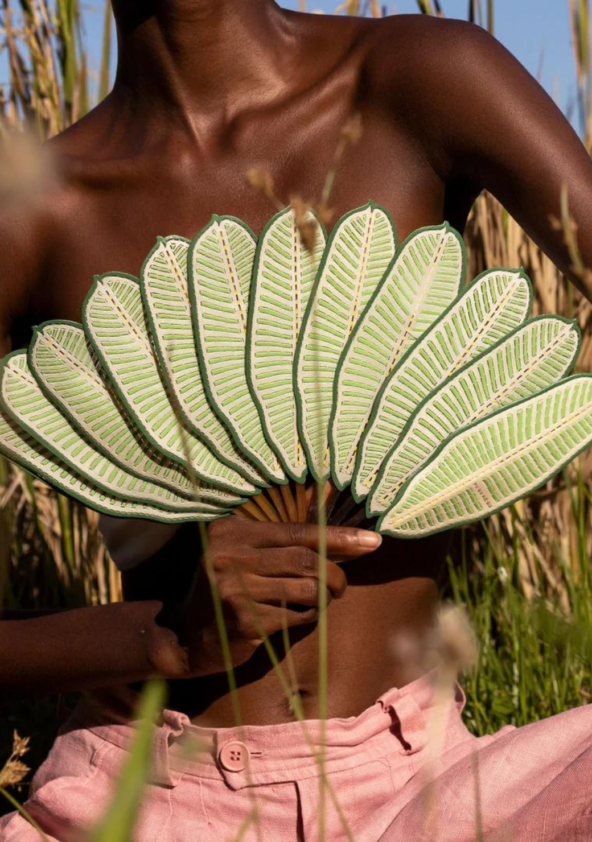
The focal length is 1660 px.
**What is the direct line distance between the pink trouser waistband at [286, 741] and the leaf-shaped fan blade at [337, 318]?
(a) 14 centimeters
(b) 33 centimeters
(c) 21 centimeters**
b

**How far is the leaf-shaped fan blade at [337, 318] from where the picture was taken?
(a) 544 centimeters
(b) 258 centimeters
(c) 123 centimeters**
c

**What distance is the pink trouser waistband from the camera at?
(a) 79 centimeters
(b) 49 centimeters
(c) 208 centimeters
(d) 129 centimeters**
d

